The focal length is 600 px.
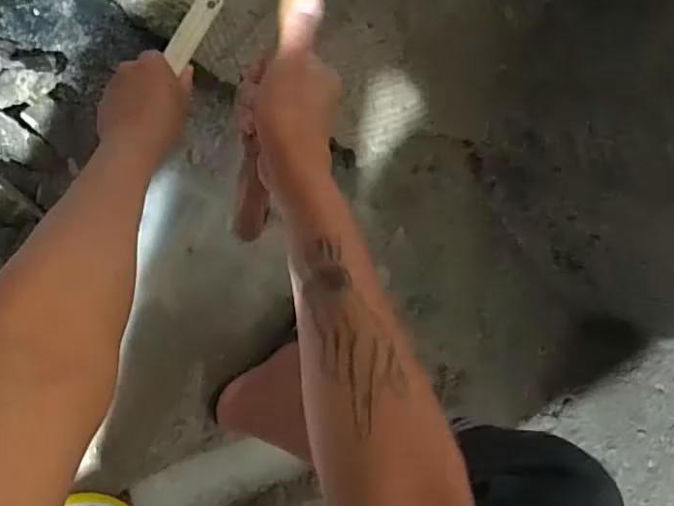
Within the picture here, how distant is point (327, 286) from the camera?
1.231ft

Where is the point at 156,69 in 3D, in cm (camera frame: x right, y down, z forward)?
(-14.9, -16.7, 49.8)

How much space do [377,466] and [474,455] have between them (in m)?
0.113

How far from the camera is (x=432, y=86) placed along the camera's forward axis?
0.749 meters

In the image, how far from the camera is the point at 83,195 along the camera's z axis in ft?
1.127

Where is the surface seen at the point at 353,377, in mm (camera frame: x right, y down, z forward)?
(11, 72, 350)

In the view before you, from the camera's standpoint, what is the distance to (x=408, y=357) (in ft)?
1.173

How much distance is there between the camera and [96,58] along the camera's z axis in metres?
0.573

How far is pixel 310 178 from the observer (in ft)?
1.293

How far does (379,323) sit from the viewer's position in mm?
364

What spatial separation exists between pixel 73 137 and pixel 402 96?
1.283ft

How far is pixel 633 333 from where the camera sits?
0.950 m

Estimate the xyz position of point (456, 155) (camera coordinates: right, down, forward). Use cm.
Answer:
(16.7, -13.3, 79.5)

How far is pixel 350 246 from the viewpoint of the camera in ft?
1.266
